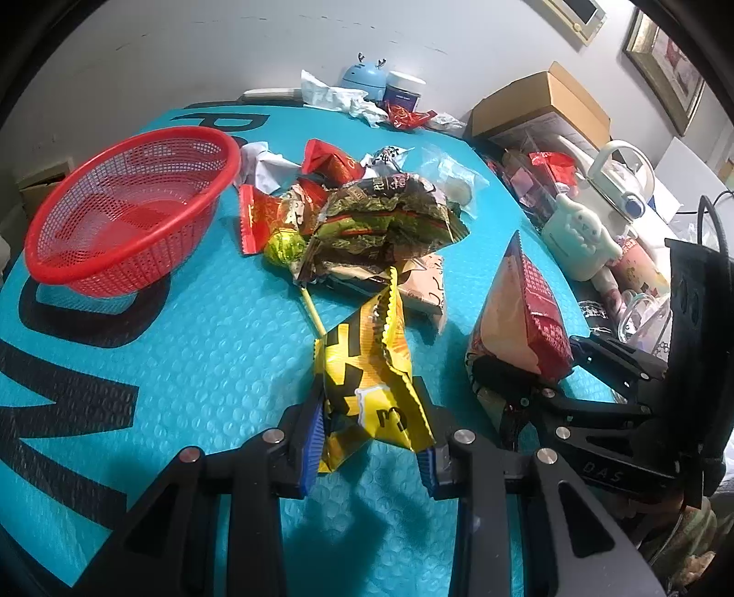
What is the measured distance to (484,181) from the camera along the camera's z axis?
0.924ft

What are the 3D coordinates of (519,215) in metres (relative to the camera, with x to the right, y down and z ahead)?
(0.203, -0.126, 0.318)

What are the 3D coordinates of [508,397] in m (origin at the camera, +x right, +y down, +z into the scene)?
(0.075, 0.045, 0.130)

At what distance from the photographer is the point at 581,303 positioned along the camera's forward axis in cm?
27.4

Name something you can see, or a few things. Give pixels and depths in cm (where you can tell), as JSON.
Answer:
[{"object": "cardboard box", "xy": [542, 109], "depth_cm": 30.8}, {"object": "red snack packet", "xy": [519, 317], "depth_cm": 11.2}, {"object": "red mesh basket", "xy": [220, 184]}, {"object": "crumpled yellow snack packet", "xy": [367, 362], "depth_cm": 10.1}, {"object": "lollipop", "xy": [283, 240], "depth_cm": 16.7}]

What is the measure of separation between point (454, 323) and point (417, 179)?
102 mm

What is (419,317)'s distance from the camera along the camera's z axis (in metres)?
0.188

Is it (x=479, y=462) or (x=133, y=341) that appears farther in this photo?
(x=133, y=341)

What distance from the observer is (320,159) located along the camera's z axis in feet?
0.746

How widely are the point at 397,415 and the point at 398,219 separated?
10.7cm

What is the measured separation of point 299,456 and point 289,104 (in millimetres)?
528

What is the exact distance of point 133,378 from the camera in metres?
0.114

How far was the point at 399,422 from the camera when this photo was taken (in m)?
0.090

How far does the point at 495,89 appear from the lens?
1.416 ft

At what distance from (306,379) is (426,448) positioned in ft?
0.275

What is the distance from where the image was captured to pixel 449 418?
89 mm

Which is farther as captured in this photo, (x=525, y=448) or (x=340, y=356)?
(x=525, y=448)

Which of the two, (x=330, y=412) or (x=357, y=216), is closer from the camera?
(x=330, y=412)
